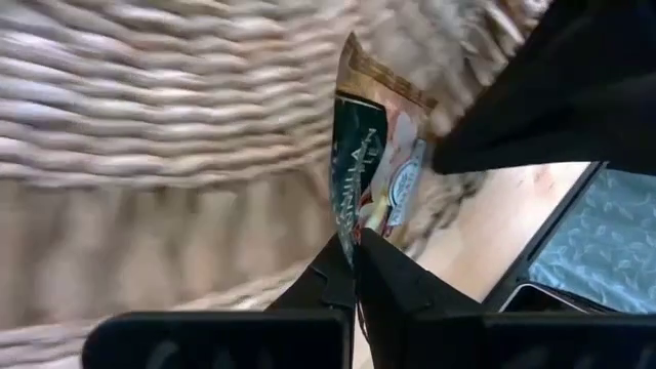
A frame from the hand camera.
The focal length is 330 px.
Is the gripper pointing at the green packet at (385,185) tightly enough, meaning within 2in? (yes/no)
Yes
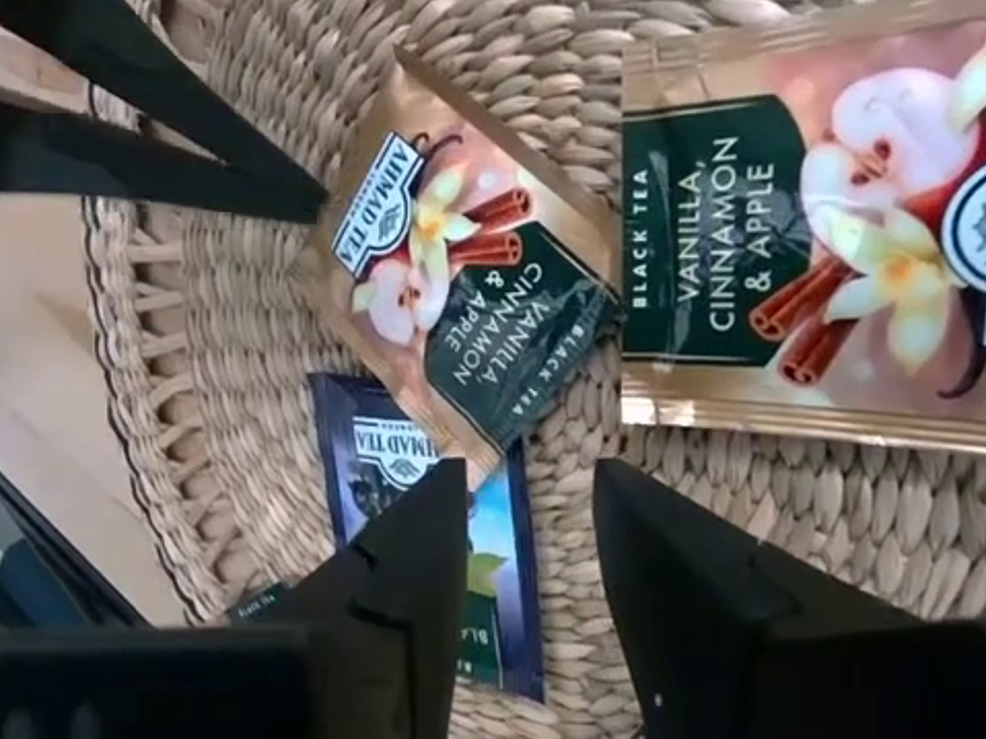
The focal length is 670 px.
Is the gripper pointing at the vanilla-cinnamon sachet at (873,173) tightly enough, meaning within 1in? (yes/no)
No
